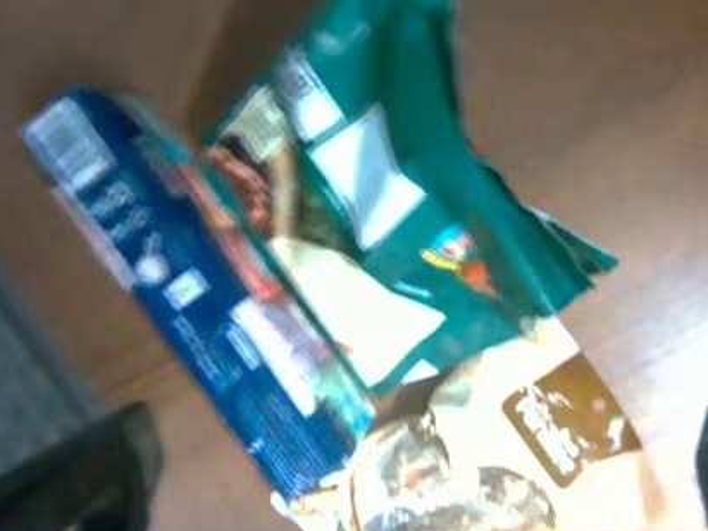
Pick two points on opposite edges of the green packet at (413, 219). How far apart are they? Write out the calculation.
Physical size: about 20.1 cm
Opposite edges: (303, 32), (489, 347)
Apparent size = sqrt((489 - 303)^2 + (347 - 32)^2) = 366 px
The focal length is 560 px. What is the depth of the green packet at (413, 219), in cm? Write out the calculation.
Distance from the camera = focal length * physical size / apparent size = 560 * 20.1 / 366 = 30.8 cm
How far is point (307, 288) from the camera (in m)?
0.329
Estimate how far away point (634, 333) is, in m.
0.376
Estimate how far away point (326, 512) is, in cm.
39.0
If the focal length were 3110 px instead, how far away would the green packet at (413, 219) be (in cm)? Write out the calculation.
Distance from the camera = focal length * physical size / apparent size = 3110 * 20.1 / 366 = 170.8 cm
